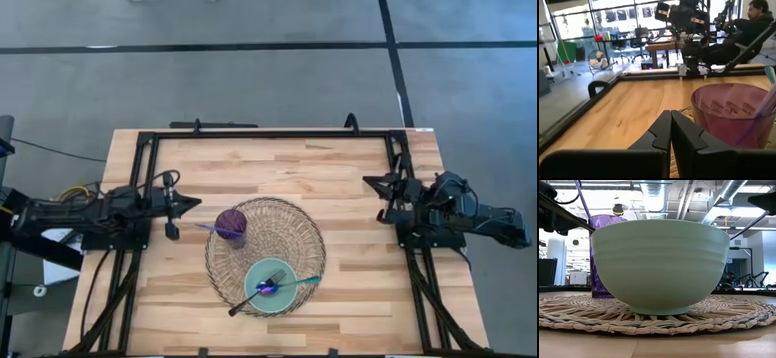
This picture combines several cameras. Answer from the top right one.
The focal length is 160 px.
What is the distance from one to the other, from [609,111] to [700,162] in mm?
517

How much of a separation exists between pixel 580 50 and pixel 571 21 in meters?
0.867

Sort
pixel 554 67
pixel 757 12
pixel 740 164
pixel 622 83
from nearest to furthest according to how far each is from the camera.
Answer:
1. pixel 740 164
2. pixel 622 83
3. pixel 757 12
4. pixel 554 67

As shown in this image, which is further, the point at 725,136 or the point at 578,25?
the point at 578,25

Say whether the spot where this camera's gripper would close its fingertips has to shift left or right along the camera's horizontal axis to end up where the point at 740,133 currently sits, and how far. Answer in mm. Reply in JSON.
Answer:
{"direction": "right", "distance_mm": 71}

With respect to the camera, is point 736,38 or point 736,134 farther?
point 736,38

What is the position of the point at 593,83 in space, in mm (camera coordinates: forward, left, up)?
(720, 289, 26)

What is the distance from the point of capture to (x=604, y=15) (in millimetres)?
4737

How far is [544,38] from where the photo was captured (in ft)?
12.972

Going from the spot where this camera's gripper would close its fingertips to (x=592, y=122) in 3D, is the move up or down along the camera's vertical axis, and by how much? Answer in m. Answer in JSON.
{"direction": "down", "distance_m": 0.082}

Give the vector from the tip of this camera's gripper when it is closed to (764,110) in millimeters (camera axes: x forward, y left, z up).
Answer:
(38, -90, 1)

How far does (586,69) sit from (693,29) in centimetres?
497.1

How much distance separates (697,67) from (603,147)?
53.6 cm

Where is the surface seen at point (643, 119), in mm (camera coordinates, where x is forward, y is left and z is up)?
(466, 41, -90)

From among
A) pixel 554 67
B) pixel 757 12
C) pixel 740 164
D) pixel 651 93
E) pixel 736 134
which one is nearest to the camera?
pixel 740 164

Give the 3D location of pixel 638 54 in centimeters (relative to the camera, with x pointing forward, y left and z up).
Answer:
(494.6, 57.4, 105.7)

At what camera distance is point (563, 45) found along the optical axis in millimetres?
5013

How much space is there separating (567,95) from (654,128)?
3.727 metres

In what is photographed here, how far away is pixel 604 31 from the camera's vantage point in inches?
192.39

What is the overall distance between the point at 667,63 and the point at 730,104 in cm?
320.3

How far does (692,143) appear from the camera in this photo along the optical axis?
0.062 meters

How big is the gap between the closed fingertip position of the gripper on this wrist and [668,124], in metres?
0.029

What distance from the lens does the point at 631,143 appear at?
14.81 inches

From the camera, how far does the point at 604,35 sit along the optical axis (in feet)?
15.858

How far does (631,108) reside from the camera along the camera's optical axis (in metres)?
0.539

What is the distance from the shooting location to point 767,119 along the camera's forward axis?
14.9cm

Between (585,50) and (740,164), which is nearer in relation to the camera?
(740,164)
